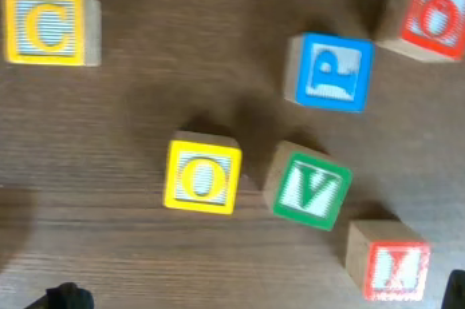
Would a hand coming straight in from the left edge of the frame pass the wooden block at (387,260)'s horizontal position before reaching the yellow-faced cube at (203,175)'s?

no

If you crop this photo from the top edge downward, is the wooden block at (387,260) the last of the two to be cut away, compared with the yellow-faced cube at (203,175)?

yes

Reading the photo as a north-up map, which of the wooden block at (387,260) or the yellow-faced cube at (203,175) would you reach first when walking in from its southern edge?

the wooden block

Suppose the wooden block at (387,260) gets flicked horizontally so it leaves the picture as soon as possible. Does it go left or right?

right

